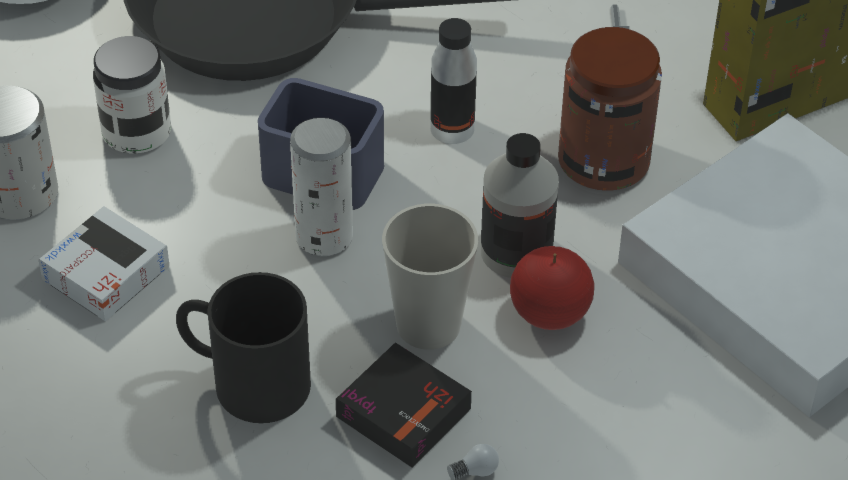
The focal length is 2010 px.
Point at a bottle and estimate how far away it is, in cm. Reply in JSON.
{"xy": [453, 83], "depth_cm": 189.2}
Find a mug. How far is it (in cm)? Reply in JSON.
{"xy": [258, 369], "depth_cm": 167.1}
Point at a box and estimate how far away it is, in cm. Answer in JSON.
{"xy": [104, 263], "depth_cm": 180.7}
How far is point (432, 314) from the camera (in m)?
1.74
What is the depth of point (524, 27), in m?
2.07
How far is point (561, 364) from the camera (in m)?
1.77
